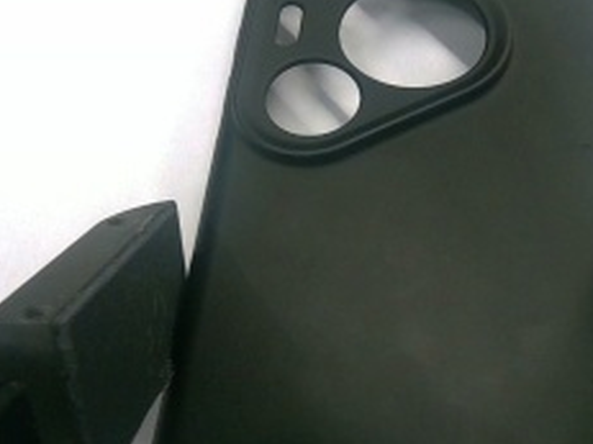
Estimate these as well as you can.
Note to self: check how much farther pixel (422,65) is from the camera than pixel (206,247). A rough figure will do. 3 centimeters
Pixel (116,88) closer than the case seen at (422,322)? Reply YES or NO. NO
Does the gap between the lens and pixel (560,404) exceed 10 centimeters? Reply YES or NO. NO
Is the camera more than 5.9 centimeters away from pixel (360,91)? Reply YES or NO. YES
